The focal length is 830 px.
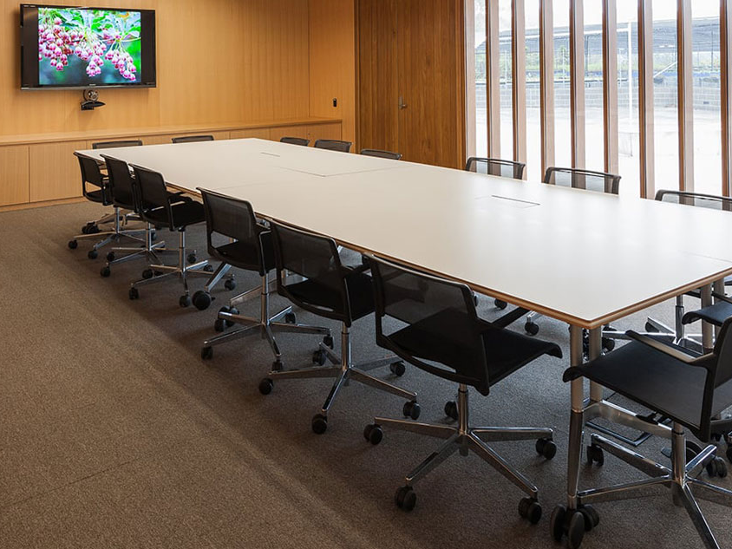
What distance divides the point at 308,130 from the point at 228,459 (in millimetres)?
7774

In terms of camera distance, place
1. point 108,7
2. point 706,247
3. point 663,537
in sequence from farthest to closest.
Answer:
point 108,7 → point 706,247 → point 663,537

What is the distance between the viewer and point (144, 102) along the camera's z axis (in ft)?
30.8

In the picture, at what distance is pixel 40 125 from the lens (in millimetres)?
8680

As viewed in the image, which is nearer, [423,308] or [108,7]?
[423,308]

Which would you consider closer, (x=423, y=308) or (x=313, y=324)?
(x=423, y=308)

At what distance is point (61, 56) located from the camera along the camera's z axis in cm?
854

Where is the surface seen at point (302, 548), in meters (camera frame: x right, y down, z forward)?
(-0.19, 0.81, 2.45)

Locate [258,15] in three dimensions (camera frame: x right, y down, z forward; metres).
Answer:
(-1.34, -3.20, 10.19)

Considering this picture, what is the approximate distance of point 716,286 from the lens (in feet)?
12.2

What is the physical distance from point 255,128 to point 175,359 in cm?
608

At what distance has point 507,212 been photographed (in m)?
4.01

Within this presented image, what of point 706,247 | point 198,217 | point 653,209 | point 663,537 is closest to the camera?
point 663,537

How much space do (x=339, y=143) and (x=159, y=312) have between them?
9.82 feet

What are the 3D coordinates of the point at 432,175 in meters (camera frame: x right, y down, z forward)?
(0.41, -0.62, 5.29)

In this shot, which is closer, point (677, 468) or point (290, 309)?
point (677, 468)

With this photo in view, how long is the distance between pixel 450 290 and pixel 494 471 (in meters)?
0.78

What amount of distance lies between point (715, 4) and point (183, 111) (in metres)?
5.77

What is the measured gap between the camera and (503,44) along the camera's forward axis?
27.5 feet

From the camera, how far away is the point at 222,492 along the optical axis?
108 inches

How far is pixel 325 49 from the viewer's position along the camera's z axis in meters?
10.6

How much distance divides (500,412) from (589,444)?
1.42ft

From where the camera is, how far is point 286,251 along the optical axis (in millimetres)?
3453
